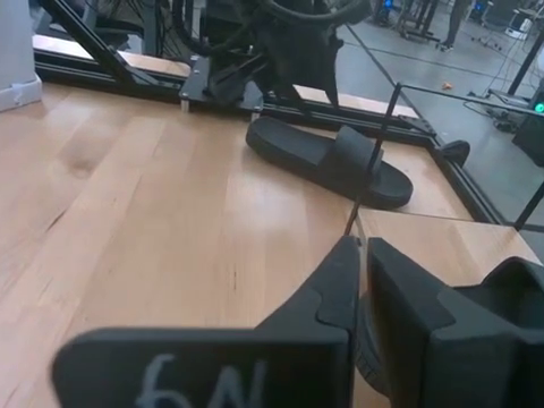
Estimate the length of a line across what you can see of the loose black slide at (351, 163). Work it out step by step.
Actual span ≈ 23.8 cm
Endpoints: (254, 120), (413, 191)
Span in the image = √((413 − 254)² + (191 − 120)²) = 174 px
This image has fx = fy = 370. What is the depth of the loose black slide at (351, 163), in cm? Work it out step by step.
Distance = focal length × actual span / span in the image = 370 × 23.8 / 174 = 50.6 cm
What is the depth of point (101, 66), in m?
0.525
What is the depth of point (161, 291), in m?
0.301
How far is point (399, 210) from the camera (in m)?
0.485
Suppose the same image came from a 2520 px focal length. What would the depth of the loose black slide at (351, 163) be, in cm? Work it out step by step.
Distance = focal length × actual span / span in the image = 2520 × 23.8 / 174 = 344.7 cm
